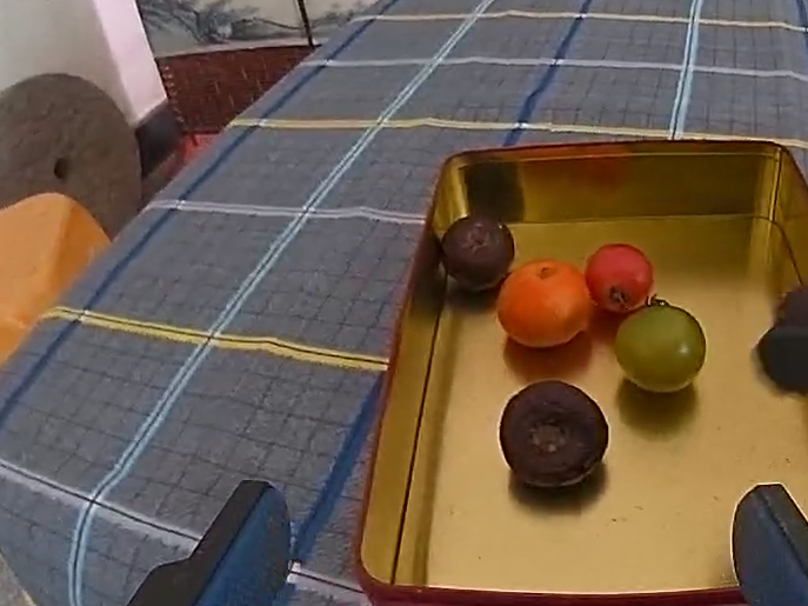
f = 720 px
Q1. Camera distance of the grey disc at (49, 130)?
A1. about 1361 mm

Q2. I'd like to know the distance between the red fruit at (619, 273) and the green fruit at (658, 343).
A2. about 49 mm

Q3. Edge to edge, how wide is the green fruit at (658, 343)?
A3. about 36 mm

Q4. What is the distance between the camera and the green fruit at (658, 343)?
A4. about 280 mm

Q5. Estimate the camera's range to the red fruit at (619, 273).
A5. about 319 mm

